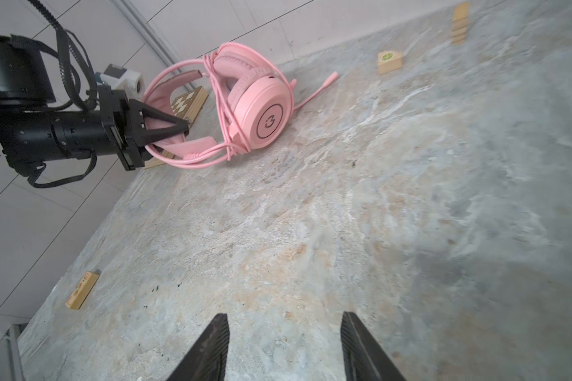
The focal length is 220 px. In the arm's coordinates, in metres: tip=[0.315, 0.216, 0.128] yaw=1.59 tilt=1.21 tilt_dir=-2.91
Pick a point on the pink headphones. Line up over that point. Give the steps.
Pink headphones: pixel (269, 120)
Where the gripper would land: (352, 356)
Error right in the image: about -0.054 m
Error up in the image: about 0.270 m
Image right, in the arm's axes = (cos(yaw), sin(yaw)) = (cos(1.59), sin(1.59)) = (-0.019, 1.000)
Image up, in the arm's axes = (-sin(yaw), cos(yaw)) = (-1.000, -0.019)
Move = error right * image right + error up * image up = -0.054 * (-0.019, 1.000) + 0.270 * (-1.000, -0.019) = (-0.269, -0.059) m
New position = tip + move = (0.315, 0.216) + (-0.269, -0.059) = (0.046, 0.157) m
Length of the move = sqrt((-0.269)^2 + (-0.059)^2) = 0.275 m
Already lined up (within 0.02 m)? 0.275 >= 0.02, so no
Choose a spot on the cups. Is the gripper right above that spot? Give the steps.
Cups: pixel (233, 67)
Where the gripper would land: (352, 356)
Error right in the image: about -0.069 m
Error up in the image: about 0.303 m
Image right, in the arm's axes = (cos(yaw), sin(yaw)) = (cos(1.59), sin(1.59)) = (-0.019, 1.000)
Image up, in the arm's axes = (-sin(yaw), cos(yaw)) = (-1.000, -0.019)
Move = error right * image right + error up * image up = -0.069 * (-0.019, 1.000) + 0.303 * (-1.000, -0.019) = (-0.302, -0.075) m
New position = tip + move = (0.315, 0.216) + (-0.302, -0.075) = (0.013, 0.141) m
Length of the move = sqrt((-0.302)^2 + (-0.075)^2) = 0.311 m
Lined up (within 0.02 m)? 0.311 >= 0.02, so no
